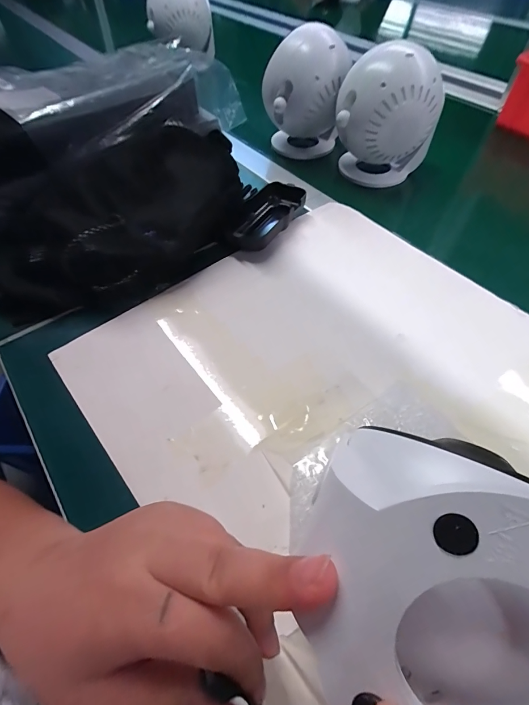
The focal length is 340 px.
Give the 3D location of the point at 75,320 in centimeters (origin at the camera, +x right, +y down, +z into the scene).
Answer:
(-17.2, -2.9, 30.9)

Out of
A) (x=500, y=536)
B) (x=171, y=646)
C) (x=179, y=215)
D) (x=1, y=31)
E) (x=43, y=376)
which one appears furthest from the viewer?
(x=1, y=31)

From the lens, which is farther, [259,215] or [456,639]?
[259,215]

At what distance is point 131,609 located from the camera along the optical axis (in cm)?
11.4

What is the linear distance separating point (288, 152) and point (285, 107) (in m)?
0.065

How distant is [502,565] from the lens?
0.286 ft

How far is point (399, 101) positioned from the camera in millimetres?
352

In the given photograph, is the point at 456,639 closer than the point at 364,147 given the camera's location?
Yes

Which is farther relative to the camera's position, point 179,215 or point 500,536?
point 179,215

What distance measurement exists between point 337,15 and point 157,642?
141.4cm

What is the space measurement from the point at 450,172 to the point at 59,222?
74.2 centimetres

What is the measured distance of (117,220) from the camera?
0.300m

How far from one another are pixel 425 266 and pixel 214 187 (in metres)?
0.232

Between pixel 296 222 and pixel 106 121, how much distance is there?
0.747ft

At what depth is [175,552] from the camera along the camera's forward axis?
0.401 feet

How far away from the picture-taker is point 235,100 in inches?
16.80

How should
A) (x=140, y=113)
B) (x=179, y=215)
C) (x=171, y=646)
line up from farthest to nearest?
(x=140, y=113) > (x=179, y=215) > (x=171, y=646)

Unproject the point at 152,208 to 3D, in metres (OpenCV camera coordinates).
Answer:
(-0.105, -0.135, 0.319)

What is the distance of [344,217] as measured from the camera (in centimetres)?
38.7

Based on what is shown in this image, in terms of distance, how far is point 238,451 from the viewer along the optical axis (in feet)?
0.799

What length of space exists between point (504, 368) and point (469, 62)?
0.894 meters

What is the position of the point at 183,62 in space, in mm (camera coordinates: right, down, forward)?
(-97, -346, 406)

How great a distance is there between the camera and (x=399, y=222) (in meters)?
0.793
